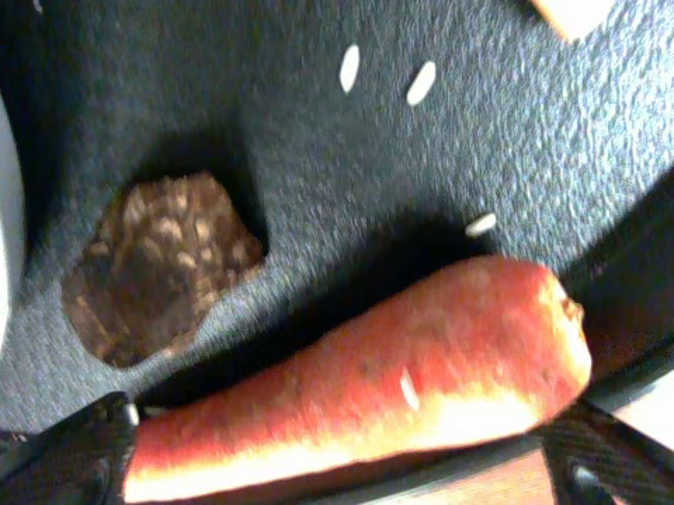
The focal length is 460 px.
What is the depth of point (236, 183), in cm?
8.9
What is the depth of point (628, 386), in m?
0.09
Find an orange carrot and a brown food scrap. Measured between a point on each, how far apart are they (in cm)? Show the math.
Orange carrot: pixel (368, 379), depth ≈ 8.3 cm
Brown food scrap: pixel (164, 267), depth ≈ 7.8 cm
Gap across the image ≈ 4.1 cm
Depth gap = 8.3 − 7.8 = 0.5 cm
Total distance = √(gap across the image² + depth gap²) = √(4.1² + 0.5²) = 4.1 cm
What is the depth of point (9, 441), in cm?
13.8
